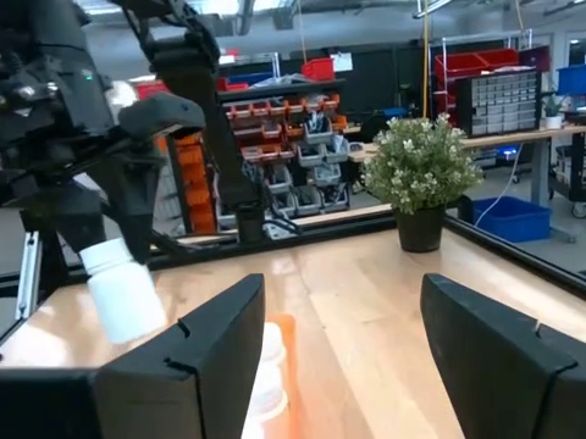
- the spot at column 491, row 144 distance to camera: 236.7 cm.
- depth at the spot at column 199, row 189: 271.6 cm.
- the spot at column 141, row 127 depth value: 24.2 cm.
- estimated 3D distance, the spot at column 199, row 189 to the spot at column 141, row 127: 253.8 cm.
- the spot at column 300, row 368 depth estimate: 39.9 cm.
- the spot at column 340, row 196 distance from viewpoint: 239.3 cm.
